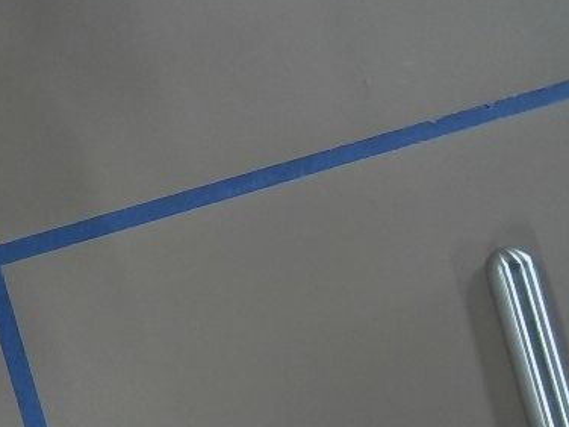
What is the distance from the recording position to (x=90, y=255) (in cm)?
34.2

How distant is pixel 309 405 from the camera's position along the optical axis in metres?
0.353

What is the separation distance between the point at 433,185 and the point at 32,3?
0.732 feet

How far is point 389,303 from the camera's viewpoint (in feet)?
1.191

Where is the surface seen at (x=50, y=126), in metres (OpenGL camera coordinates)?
(-0.115, 0.043, -0.343)

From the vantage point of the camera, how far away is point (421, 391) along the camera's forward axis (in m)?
0.362

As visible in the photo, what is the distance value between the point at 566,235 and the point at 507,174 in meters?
0.045

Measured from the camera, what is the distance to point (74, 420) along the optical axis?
1.098 feet

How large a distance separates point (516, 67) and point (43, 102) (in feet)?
0.812

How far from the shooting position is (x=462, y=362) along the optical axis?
36.6cm

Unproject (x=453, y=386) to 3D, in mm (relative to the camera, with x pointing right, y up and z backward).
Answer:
(87, -89, -365)

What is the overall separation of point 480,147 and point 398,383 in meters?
0.131

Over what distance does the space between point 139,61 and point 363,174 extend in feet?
0.419

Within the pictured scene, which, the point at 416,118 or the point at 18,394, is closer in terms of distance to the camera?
the point at 18,394

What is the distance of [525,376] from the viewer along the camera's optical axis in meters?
0.370

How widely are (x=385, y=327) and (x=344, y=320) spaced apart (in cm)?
2.2

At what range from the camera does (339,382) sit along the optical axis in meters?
0.356

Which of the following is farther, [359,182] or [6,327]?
[359,182]

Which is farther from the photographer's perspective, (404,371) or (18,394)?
(404,371)

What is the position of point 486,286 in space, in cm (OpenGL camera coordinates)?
(10.5, -3.8, -37.2)

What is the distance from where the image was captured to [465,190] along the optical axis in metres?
0.374
